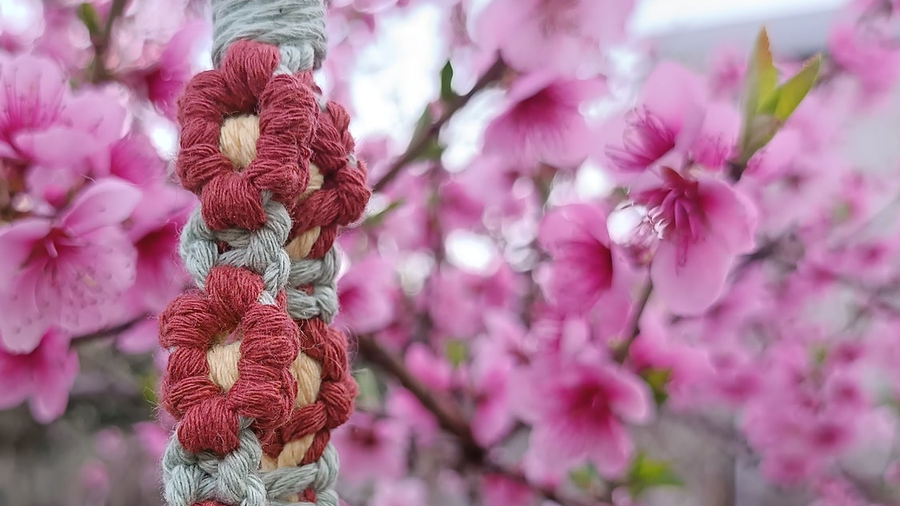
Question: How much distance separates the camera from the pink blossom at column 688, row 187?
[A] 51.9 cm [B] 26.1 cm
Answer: B

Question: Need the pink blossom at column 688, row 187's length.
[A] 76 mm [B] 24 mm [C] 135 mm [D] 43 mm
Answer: D

